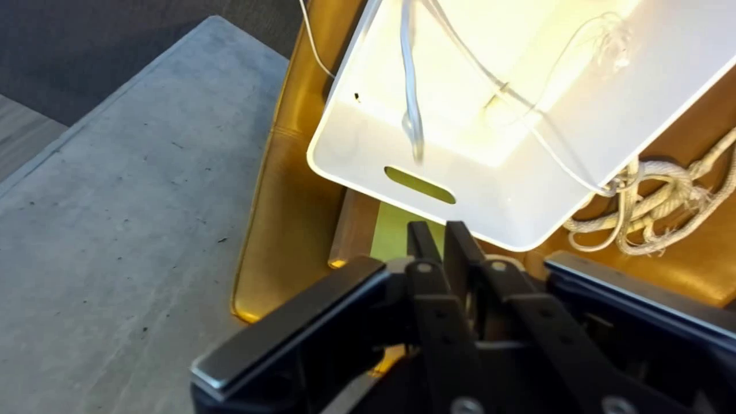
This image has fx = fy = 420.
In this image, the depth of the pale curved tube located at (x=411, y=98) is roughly 21.2 inches.
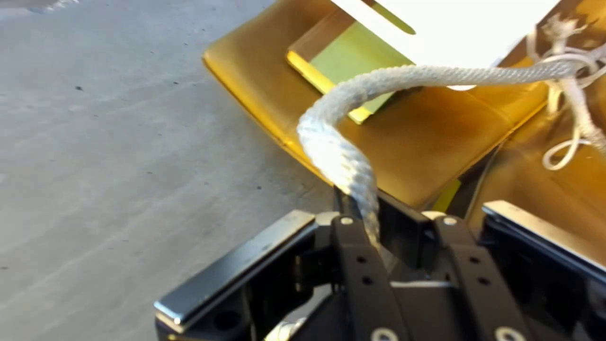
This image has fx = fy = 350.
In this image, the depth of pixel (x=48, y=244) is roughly 16.9 inches.
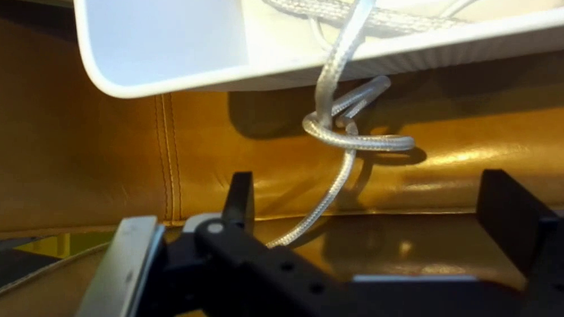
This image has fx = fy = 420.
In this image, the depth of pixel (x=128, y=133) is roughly 12.1 inches.
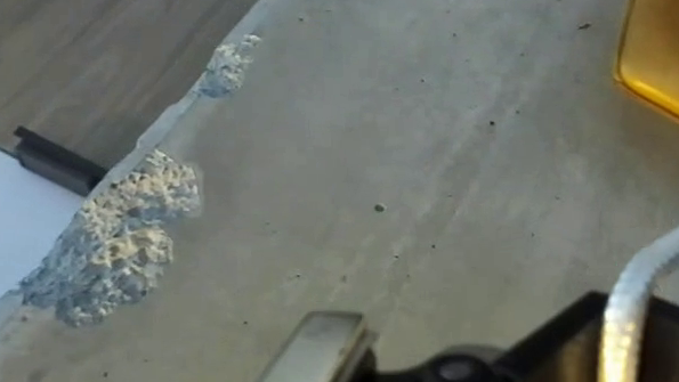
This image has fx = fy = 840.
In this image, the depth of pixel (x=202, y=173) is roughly 27.3 inches.
